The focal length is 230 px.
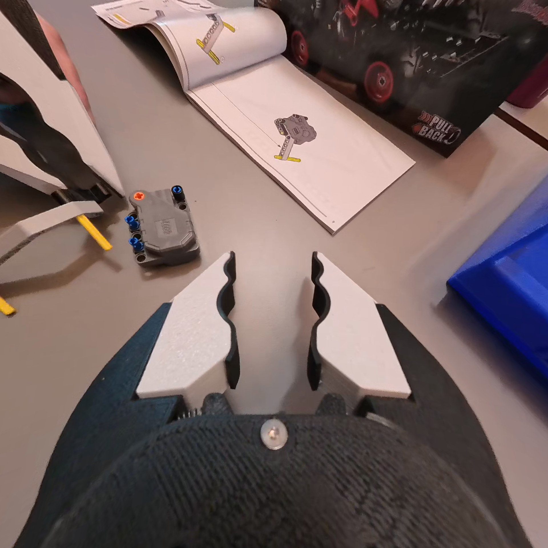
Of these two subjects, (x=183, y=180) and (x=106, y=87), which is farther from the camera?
(x=106, y=87)

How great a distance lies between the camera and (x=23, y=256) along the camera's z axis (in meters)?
0.150

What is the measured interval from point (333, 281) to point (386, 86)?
0.783ft

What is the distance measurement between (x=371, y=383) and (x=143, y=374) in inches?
2.52

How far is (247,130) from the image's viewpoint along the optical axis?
21.4 cm

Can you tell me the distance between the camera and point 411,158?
227 millimetres

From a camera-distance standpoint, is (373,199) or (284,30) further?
(284,30)

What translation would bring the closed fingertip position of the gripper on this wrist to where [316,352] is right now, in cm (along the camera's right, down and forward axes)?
(1.3, 3.9, -8.1)

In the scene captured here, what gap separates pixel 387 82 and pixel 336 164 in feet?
0.327

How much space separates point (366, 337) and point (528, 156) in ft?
1.123

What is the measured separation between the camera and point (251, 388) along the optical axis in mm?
139

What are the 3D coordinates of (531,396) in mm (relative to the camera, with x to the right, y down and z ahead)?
(177, 84, 158)

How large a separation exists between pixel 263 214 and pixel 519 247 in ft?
0.511

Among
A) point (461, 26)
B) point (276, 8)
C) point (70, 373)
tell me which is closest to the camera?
point (70, 373)

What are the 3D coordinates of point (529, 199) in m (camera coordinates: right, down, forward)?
(0.237, -0.069, 0.213)

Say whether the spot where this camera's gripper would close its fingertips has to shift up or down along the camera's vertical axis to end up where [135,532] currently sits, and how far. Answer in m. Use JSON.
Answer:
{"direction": "down", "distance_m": 0.057}

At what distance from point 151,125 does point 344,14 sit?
0.201 metres

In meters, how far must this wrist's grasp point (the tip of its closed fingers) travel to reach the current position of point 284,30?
0.254

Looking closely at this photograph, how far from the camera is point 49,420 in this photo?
12.2 centimetres

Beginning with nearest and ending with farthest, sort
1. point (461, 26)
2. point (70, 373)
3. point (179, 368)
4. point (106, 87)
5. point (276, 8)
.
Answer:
point (179, 368) → point (70, 373) → point (461, 26) → point (106, 87) → point (276, 8)

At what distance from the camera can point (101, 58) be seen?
0.749 feet

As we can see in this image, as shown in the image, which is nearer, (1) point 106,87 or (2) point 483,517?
(2) point 483,517

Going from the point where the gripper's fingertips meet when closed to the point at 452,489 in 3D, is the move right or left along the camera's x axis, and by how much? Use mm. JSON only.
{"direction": "right", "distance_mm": 33}

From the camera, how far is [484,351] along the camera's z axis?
166 millimetres

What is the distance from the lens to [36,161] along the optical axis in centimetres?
14.0

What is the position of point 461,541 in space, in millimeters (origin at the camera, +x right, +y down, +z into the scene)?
(30, 43, 37)

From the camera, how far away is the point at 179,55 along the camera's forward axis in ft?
0.640
